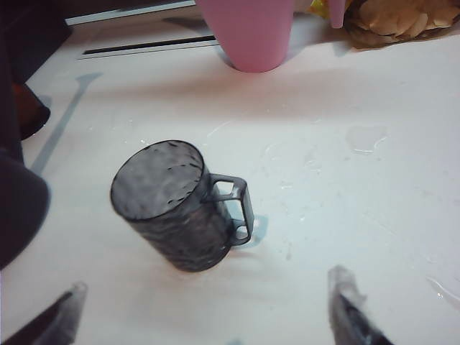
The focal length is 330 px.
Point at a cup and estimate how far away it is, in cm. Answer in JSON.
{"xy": [172, 209], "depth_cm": 22.6}
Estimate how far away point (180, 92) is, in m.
0.489
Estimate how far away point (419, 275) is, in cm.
24.7
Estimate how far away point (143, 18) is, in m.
0.699
